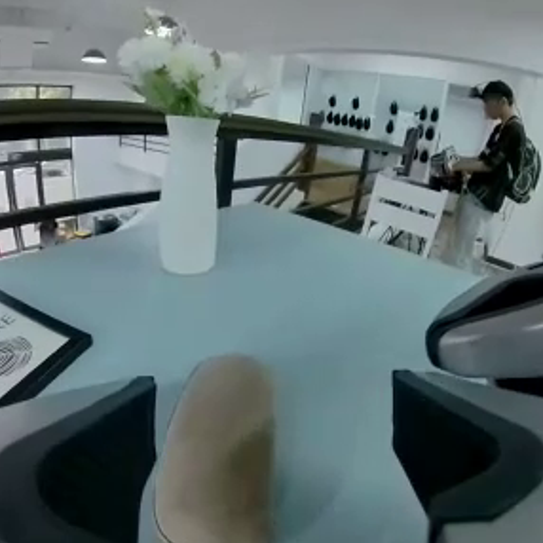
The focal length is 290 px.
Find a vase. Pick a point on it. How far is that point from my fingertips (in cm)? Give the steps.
Where the fingertips would meet: at (292, 363), depth ≈ 11.0 cm
Vase: at (187, 196), depth ≈ 40.9 cm
Ahead = object depth − fingertip depth = 40.9 − 11.0 = 29.9 cm
Right of the fingertips ≈ -13.4 cm
Down from the fingertips ≈ -10.6 cm
Total distance = √(ahead² + right² + down²) = √(29.9² + (-13.4)² + (-10.6)²) = 34.4 cm
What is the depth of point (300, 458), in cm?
19.9
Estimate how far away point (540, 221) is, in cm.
300.0
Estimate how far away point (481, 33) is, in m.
2.348
